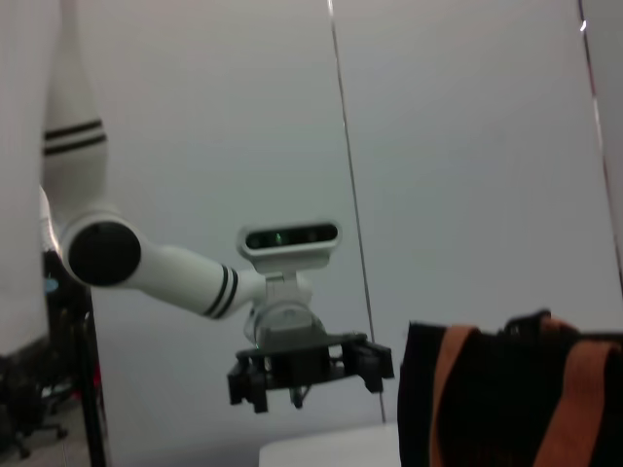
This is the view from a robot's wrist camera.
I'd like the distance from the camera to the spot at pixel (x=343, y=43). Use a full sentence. In this image, the depth of the spot at pixel (x=343, y=43) is roughly 803 mm.
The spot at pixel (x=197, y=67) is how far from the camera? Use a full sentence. The spot at pixel (x=197, y=67) sits 797 mm from the camera.
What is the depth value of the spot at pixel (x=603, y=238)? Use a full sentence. Measured from the camera, the spot at pixel (x=603, y=238) is 829 mm away.
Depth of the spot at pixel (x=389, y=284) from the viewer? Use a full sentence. In camera coordinates, the spot at pixel (x=389, y=284) has a depth of 813 mm.
